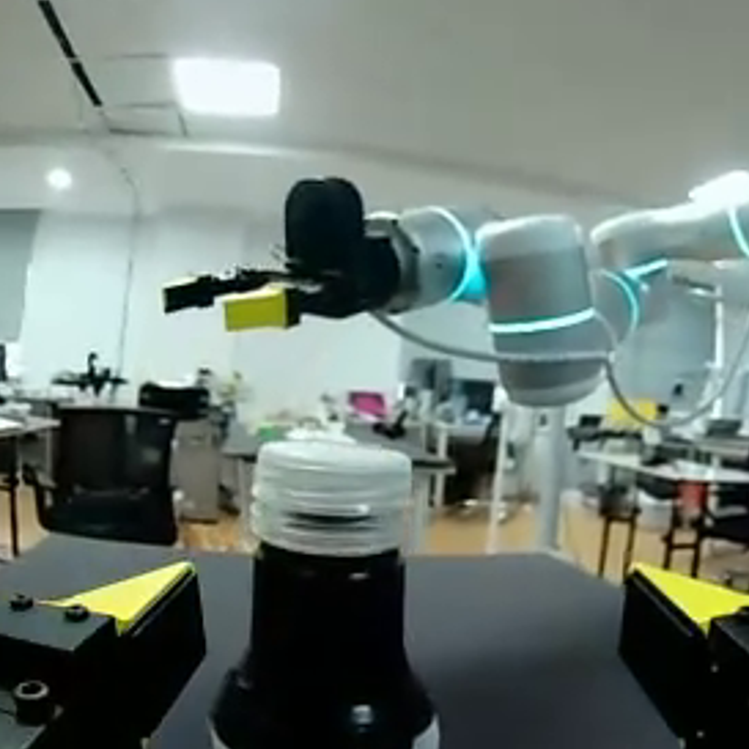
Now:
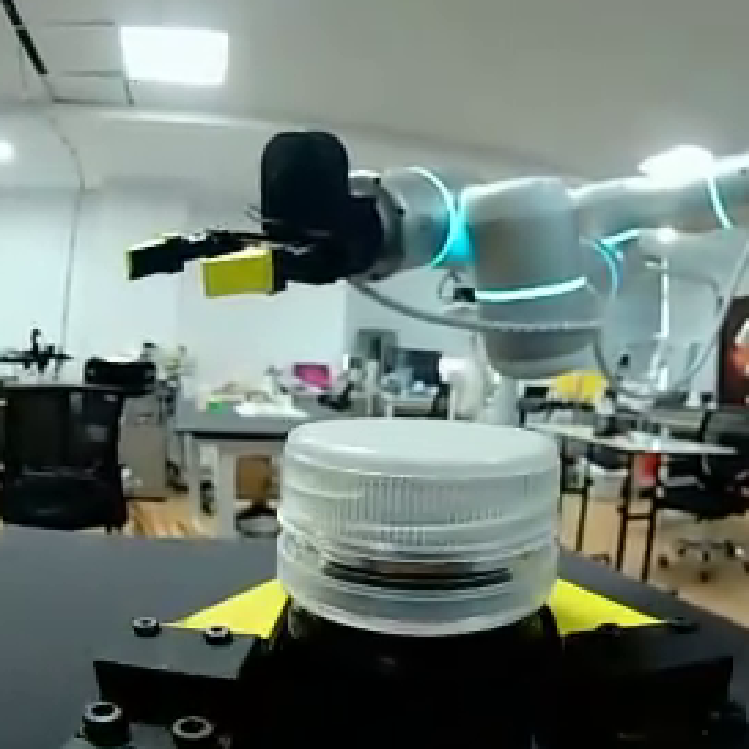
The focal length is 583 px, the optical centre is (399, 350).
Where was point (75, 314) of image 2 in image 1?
[132, 338]
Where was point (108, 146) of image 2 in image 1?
[164, 176]
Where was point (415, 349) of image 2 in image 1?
[470, 379]
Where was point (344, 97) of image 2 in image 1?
[394, 129]
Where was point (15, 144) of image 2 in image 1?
[72, 172]
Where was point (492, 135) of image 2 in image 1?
[541, 165]
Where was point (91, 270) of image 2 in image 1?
[148, 296]
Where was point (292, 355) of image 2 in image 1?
[346, 383]
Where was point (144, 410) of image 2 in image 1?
[196, 433]
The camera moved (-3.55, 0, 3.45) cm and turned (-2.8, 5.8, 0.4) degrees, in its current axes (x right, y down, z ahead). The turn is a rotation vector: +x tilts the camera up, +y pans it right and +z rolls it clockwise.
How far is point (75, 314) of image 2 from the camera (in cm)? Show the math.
Match in image 1: (132, 338)
Lens distortion: too large to triangulate
Depth ≈ 305.1 cm
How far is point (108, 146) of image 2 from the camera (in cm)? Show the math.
Match in image 1: (164, 176)
Lens distortion: too large to triangulate
Depth ≈ 267.8 cm
